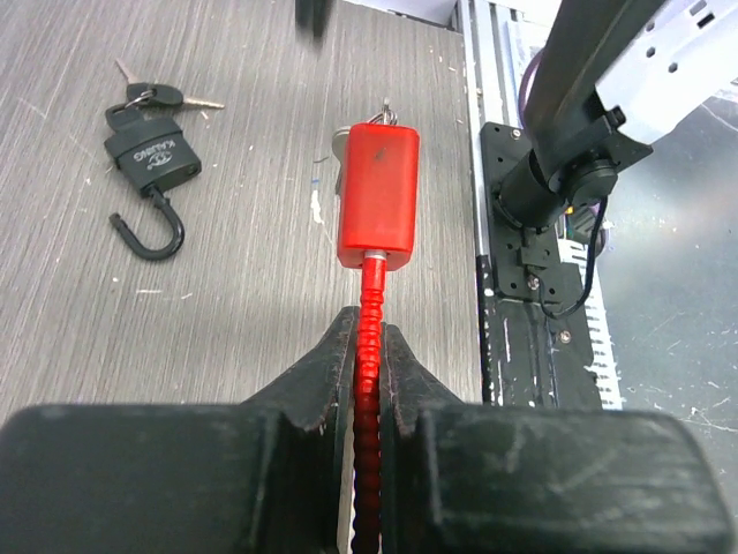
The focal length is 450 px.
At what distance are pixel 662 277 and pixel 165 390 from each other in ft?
1.588

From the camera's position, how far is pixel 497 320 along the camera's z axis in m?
0.401

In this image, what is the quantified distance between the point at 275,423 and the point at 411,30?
572 millimetres

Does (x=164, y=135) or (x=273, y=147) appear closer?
(x=164, y=135)

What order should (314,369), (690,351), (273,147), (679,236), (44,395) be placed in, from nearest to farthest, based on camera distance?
(314,369) → (44,395) → (273,147) → (690,351) → (679,236)

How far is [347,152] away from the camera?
108 millimetres

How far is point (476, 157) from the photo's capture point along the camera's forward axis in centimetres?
47.0

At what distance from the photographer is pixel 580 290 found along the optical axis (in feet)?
1.413

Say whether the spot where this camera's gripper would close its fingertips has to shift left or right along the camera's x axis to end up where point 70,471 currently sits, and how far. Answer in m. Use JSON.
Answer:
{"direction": "left", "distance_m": 0.019}

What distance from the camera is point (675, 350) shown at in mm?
438

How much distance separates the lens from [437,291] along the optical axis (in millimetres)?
396

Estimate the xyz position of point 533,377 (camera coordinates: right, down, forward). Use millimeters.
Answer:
(141, 85, 388)

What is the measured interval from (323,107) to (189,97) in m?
0.123

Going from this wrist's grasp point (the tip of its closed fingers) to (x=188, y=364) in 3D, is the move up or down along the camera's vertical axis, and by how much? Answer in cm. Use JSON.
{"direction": "down", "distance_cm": 4.3}

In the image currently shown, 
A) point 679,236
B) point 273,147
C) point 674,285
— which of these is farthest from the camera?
point 679,236

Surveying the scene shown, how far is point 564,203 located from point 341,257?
339 millimetres

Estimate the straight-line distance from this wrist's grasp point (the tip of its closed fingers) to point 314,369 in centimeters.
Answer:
5.1

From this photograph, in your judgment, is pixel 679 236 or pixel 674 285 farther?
pixel 679 236

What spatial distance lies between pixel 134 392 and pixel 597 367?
1.246 feet

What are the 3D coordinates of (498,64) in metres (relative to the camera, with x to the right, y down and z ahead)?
(0.156, -0.258, 0.540)

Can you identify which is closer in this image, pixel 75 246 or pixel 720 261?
pixel 75 246

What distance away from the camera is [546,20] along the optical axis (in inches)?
23.66

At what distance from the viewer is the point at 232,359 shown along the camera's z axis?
328 millimetres

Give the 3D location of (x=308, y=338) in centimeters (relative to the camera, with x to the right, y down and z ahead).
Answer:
(-4.7, 4.6, 34.9)

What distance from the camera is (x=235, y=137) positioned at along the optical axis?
1.318 ft

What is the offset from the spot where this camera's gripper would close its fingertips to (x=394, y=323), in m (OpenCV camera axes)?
(0.023, 0.020, 0.223)

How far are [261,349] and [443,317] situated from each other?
153mm
